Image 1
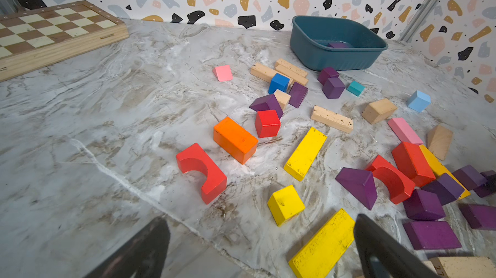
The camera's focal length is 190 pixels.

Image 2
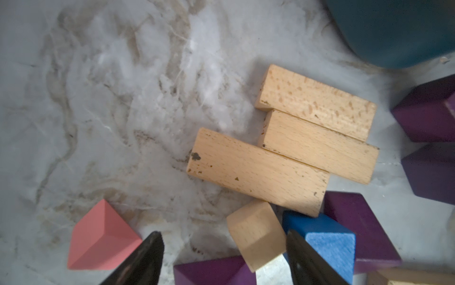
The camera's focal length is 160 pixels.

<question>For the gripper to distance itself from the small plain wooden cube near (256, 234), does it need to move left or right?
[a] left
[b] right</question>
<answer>a</answer>
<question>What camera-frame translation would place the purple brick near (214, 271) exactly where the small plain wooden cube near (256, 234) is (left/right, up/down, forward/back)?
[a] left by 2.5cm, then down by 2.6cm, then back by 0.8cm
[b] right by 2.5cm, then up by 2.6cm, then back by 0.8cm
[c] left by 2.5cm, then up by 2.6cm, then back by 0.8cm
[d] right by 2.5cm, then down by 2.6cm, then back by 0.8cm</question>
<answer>b</answer>
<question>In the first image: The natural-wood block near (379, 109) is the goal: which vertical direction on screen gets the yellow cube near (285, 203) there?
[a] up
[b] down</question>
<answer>a</answer>
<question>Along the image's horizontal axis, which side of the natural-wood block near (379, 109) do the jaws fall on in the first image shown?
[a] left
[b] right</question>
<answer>a</answer>
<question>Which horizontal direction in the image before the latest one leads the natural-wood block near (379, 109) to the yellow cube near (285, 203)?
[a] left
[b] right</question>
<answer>a</answer>
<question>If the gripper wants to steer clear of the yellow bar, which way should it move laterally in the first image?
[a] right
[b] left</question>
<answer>b</answer>
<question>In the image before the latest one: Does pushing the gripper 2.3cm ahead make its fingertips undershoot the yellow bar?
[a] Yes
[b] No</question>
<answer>a</answer>
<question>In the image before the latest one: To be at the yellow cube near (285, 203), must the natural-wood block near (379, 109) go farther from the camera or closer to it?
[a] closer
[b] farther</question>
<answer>a</answer>
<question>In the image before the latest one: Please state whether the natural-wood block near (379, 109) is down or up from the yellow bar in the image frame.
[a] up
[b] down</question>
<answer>a</answer>
